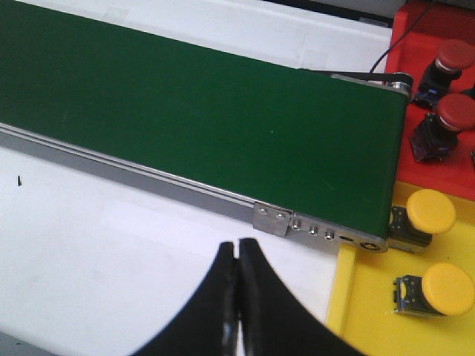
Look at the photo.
Operator: In a list sorted by decreasing x-coordinate, would an object exactly at the image centre come before or after the red tray near <438, 167>?
Robot: after
Operator: In normalised coordinates running from -1 at the right edge to +1 at the left edge, is the yellow tray near <371, 311>'s horizontal coordinate positive or negative?
Robot: negative
